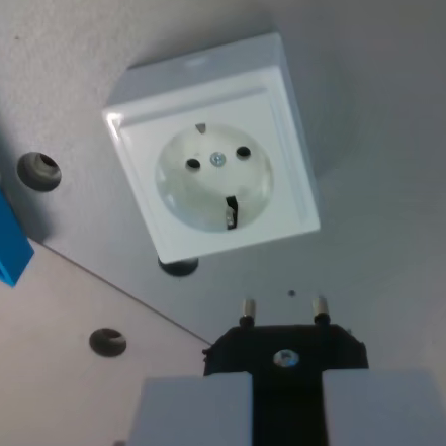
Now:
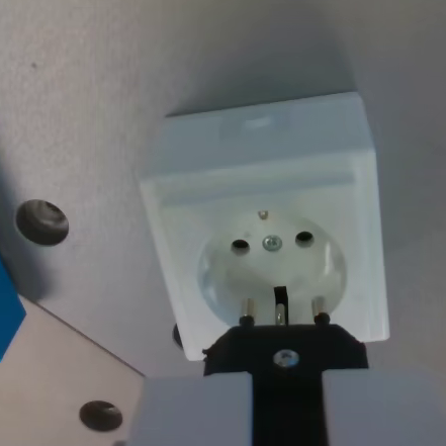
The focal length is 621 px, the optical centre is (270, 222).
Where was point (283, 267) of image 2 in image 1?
[230, 179]
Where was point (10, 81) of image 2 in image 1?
[0, 53]
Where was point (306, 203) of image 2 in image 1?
[231, 114]
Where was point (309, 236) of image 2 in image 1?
[247, 151]
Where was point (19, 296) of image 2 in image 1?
[27, 238]
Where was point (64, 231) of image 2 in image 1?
[58, 179]
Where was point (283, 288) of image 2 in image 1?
[233, 198]
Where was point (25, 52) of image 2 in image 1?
[9, 27]
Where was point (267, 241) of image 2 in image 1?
[214, 158]
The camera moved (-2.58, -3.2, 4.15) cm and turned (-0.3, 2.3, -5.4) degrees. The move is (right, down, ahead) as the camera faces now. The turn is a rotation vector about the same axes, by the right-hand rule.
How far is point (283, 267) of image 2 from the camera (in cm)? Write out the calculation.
Same point in image 1: (230, 179)
Lens distortion: small
Without the rotation = (230, 179) rotated by (0.3, -2.3, 5.4) degrees = (209, 171)
Parallax in y = 171 - 267 = -96 px
Pixels from centre = 171 - 222 = -51 px
Depth = (focal length * move down - pixels from centre * move ahead) / parallax = (621 * (-3.2) - (-51) * 4.15) / (-96) = (-1987.2 - (-211.65)) / (-96) = -1775.55 / (-96) = 18.5 cm
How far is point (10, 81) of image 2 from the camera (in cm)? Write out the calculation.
Same point in image 1: (0, 53)
Lens distortion: small
Without the rotation = (0, 53) rotated by (0.3, -2.3, 5.4) degrees = (-13, 20)
Parallax in y = 20 - 81 = -61 px
Pixels from centre = 20 - 222 = -202 px
Depth = (focal length * move down - pixels from centre * move ahead) / parallax = (621 * (-3.2) - (-202) * 4.15) / (-61) = (-1987.2 - (-838.3)) / (-61) = -1148.9 / (-61) = 18.8 cm
